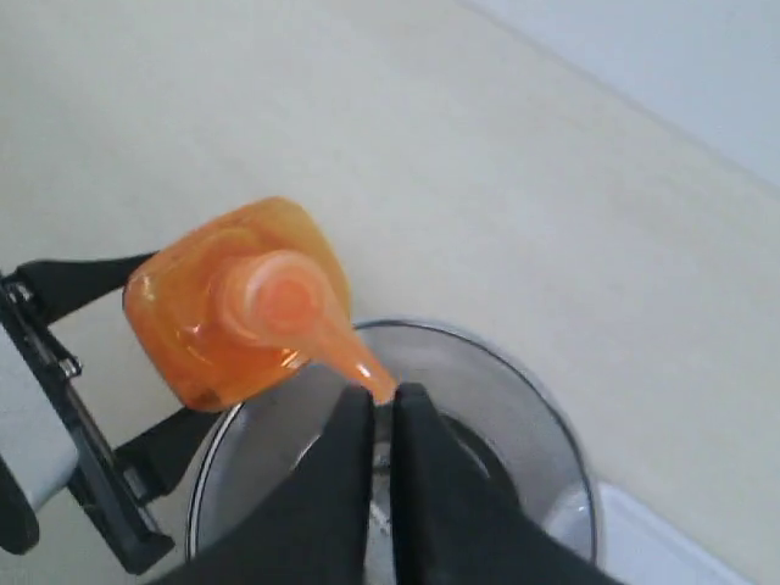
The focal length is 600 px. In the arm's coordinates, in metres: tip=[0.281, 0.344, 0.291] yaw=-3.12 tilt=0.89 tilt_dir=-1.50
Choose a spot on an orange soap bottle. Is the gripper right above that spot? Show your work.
Orange soap bottle: pixel (207, 362)
Where the gripper would land: (403, 560)
Error right in the picture ~ -0.077 m
Error up in the picture ~ 0.056 m
Picture right, in the arm's axes = (cos(yaw), sin(yaw)) = (cos(-3.12), sin(-3.12)) = (-1.000, -0.022)
Picture up, in the arm's axes = (-sin(yaw), cos(yaw)) = (0.022, -1.000)
Move = error right * picture right + error up * picture up = -0.077 * (-1.000, -0.022) + 0.056 * (0.022, -1.000) = (0.078, -0.054) m
New position = tip + move = (0.281, 0.344) + (0.078, -0.054) = (0.359, 0.290) m
Distance to move = sqrt(0.078**2 + (-0.054)**2) = 0.095 m
Lined up (within 0.02 m)? 0.095 >= 0.02, so no
